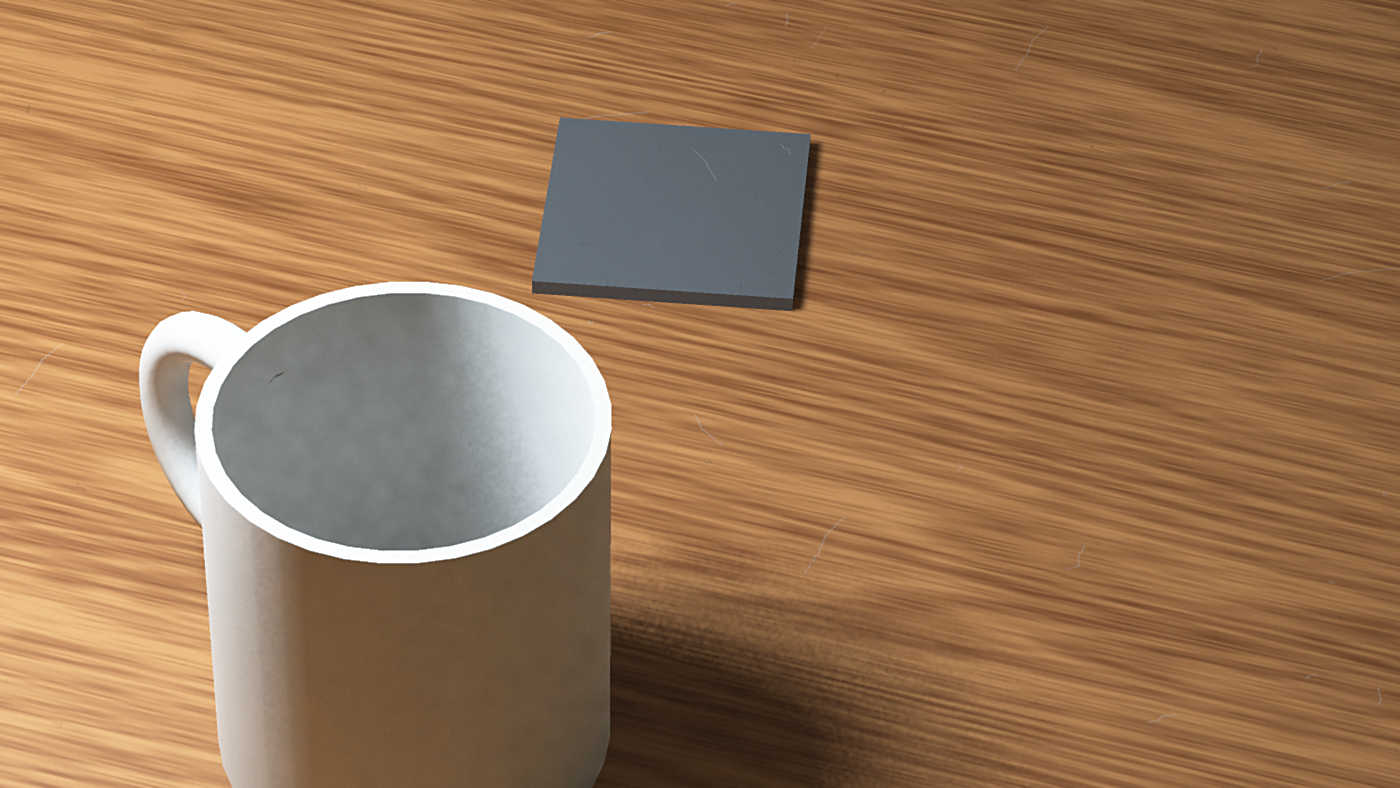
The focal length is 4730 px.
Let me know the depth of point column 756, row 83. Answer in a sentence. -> The range from the camera to point column 756, row 83 is 1.103 m.
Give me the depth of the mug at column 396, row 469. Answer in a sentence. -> Seen from the camera, the mug at column 396, row 469 lies at a depth of 0.949 m.
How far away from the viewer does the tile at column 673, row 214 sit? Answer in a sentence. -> The range from the camera to the tile at column 673, row 214 is 1.061 m.
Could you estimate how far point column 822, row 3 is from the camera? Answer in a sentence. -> Seen from the camera, point column 822, row 3 lies at a depth of 1.126 m.
